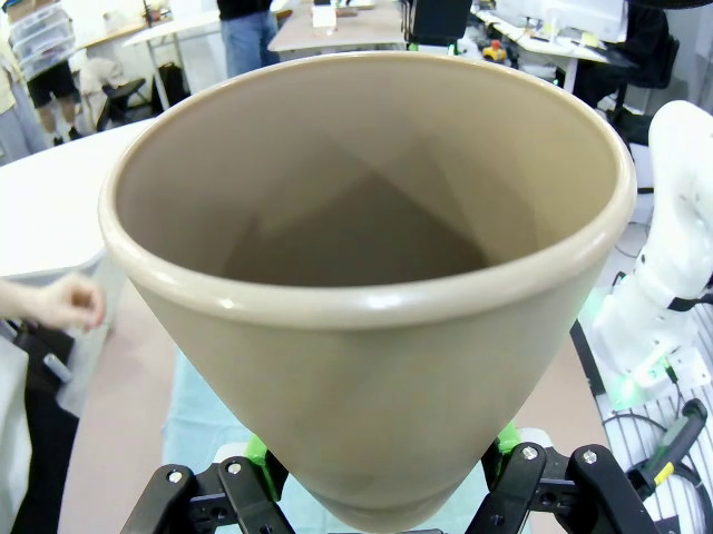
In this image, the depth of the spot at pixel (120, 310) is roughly 51.8cm.
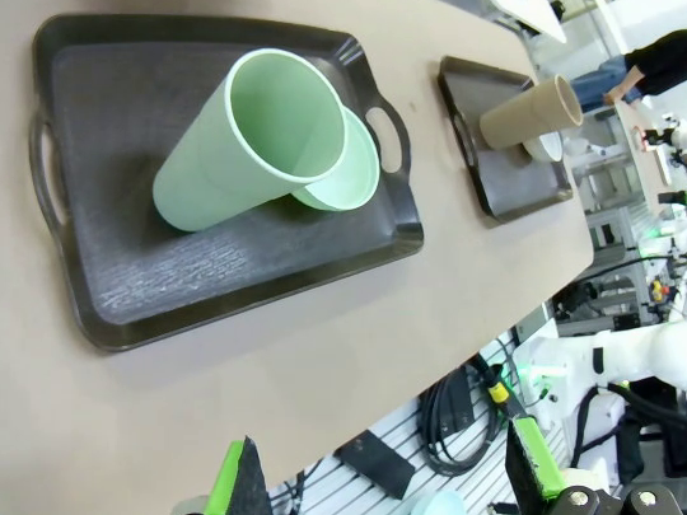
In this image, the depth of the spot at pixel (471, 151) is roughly 67.6cm.
